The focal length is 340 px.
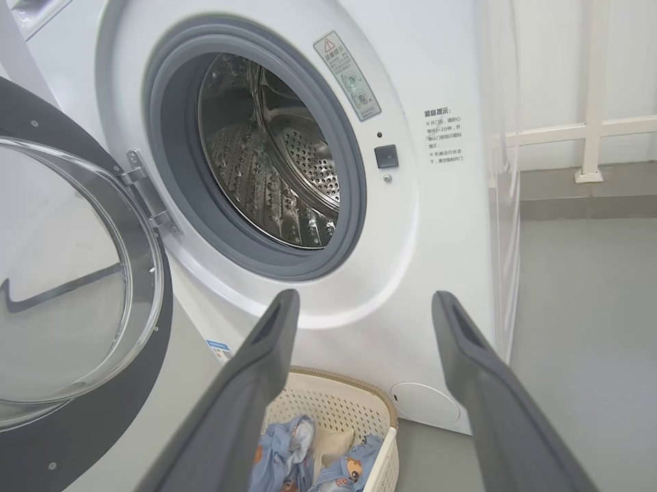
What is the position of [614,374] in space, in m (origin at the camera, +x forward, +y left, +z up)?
(0.515, -0.486, -0.218)

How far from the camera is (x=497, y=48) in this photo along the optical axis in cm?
29.3

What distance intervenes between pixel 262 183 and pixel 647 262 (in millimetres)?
907

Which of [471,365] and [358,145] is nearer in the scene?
[471,365]

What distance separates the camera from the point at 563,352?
0.59 metres

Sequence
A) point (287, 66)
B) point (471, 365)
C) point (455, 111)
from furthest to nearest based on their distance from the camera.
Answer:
point (287, 66) > point (455, 111) > point (471, 365)

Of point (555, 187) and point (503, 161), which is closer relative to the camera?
point (503, 161)

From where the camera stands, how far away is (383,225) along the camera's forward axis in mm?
384

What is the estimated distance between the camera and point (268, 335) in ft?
0.29

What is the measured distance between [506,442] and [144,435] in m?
0.88

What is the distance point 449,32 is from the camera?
25.1cm

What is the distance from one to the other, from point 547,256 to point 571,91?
1.732ft

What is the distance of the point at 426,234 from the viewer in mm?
342

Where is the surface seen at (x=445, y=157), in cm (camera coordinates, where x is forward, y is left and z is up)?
(29.5, -10.2, 7.7)

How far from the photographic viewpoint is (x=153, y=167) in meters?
0.53

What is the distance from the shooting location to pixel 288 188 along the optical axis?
76.1 cm

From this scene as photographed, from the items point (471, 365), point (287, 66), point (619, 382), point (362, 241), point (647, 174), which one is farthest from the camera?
point (647, 174)

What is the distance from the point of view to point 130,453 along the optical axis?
2.277 ft

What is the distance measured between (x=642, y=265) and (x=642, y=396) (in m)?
0.39

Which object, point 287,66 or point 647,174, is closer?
point 287,66

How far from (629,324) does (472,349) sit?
0.76 m

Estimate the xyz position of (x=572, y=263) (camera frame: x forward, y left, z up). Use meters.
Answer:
(0.795, -0.609, -0.042)

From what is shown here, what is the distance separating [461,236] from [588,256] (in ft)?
2.33
